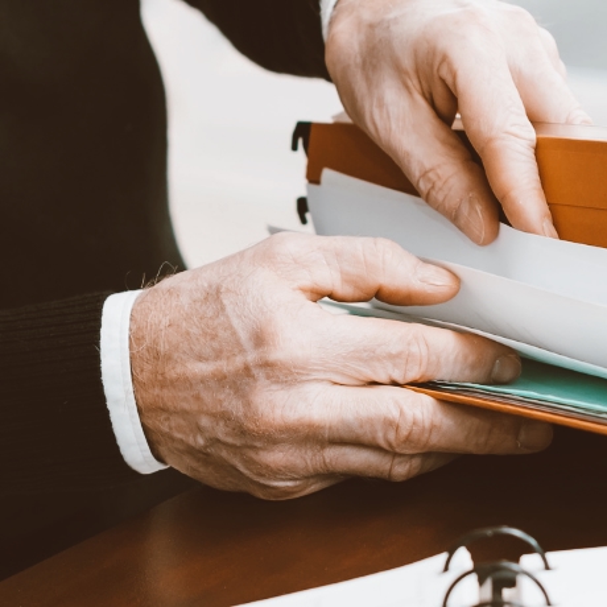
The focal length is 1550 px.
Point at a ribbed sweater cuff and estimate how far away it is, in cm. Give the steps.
Position in the image: (38, 397)
Endpoints: (19, 309), (62, 487)
Apparent size = sqrt((62 - 19)**2 + (487 - 309)**2) = 183 px
Real size ~ 8.1 cm
Distance from the camera = focal length * real size / apparent size = 1550 * 8.1 / 183 = 68.6 cm
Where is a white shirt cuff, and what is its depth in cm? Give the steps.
Position in the image: (122, 384)
Endpoints: (108, 297), (137, 471)
Apparent size = sqrt((137 - 108)**2 + (471 - 297)**2) = 176 px
Real size ~ 7.8 cm
Distance from the camera = focal length * real size / apparent size = 1550 * 7.8 / 176 = 68.7 cm
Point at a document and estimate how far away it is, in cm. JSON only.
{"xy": [572, 290], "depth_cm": 63.9}
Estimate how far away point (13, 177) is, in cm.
95.4
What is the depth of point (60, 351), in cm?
67.9
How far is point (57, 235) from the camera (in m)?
0.977
